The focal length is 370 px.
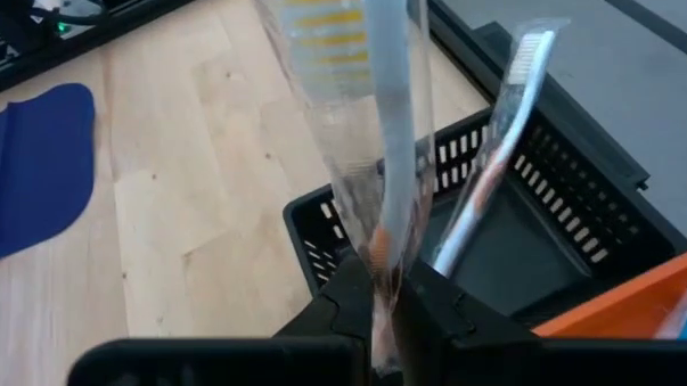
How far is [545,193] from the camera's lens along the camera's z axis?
0.220 metres

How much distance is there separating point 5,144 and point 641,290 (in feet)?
1.699

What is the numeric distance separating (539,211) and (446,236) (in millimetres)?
71

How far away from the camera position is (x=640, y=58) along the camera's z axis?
4.127ft

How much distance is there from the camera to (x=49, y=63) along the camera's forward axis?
41.4 cm

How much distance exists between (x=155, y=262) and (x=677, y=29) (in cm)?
175.5

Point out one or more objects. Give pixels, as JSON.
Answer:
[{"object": "wrapped toothbrush", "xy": [387, 163]}]

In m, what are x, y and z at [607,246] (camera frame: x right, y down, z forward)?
(0.136, 0.028, 0.188)

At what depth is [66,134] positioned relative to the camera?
35.6 cm

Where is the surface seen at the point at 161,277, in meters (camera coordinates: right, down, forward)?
(-0.131, 0.060, 0.262)

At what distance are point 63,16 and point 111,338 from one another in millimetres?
364

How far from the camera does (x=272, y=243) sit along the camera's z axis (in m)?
0.257

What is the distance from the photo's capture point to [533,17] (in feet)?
4.754

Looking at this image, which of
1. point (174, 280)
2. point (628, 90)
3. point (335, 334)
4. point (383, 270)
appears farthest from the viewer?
point (628, 90)

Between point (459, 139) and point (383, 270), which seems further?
point (459, 139)

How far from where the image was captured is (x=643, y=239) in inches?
6.62

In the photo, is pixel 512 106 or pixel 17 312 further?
pixel 17 312

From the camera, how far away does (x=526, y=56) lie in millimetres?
201
